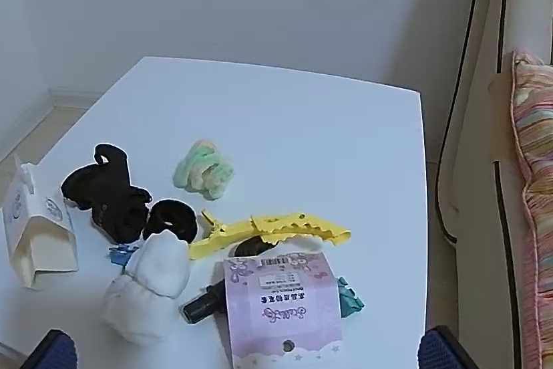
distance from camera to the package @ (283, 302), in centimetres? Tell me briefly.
The package @ (283, 302) appears at a camera distance of 22.5 centimetres.
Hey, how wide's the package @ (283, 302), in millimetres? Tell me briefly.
The package @ (283, 302) is roughly 62 millimetres across.
